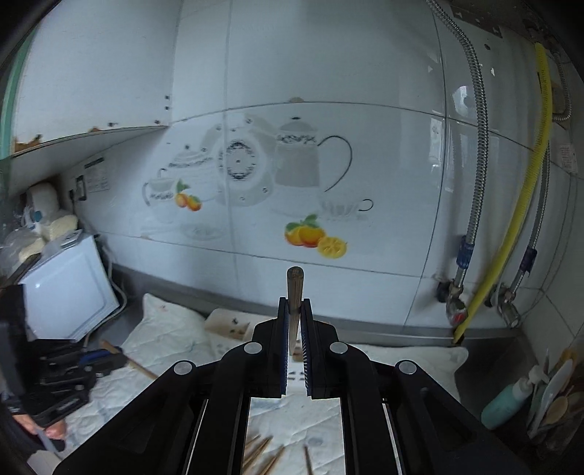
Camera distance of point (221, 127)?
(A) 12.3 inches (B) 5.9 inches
A
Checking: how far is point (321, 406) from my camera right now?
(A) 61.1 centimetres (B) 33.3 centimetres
B
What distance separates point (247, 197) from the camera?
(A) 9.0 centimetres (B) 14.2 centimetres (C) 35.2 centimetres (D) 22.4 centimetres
C
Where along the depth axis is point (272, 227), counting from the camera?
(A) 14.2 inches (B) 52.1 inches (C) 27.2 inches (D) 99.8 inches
A
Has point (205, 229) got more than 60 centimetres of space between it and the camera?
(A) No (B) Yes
A
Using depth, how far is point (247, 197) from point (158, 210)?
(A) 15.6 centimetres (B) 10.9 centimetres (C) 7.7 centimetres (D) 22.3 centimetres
D
